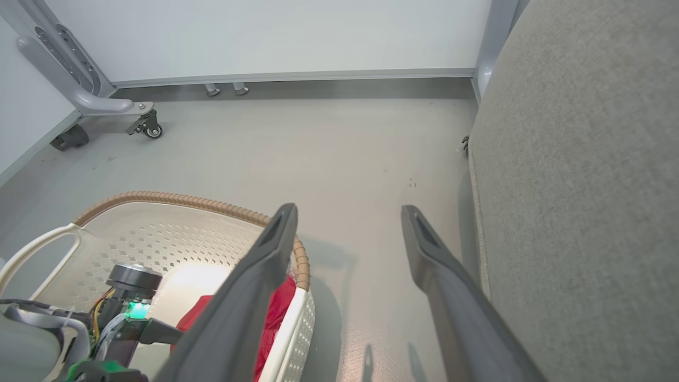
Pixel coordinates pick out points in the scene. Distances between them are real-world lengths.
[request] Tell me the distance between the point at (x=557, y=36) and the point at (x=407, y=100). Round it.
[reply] I get 44 cm.
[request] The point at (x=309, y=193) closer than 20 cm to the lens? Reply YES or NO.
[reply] NO
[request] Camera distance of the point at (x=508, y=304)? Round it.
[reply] Around 17 cm.
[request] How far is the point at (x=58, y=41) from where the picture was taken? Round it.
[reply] I'd estimate 57 cm.
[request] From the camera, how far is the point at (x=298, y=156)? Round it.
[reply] Maybe 53 cm.
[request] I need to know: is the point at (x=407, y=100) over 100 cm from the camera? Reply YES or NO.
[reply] NO
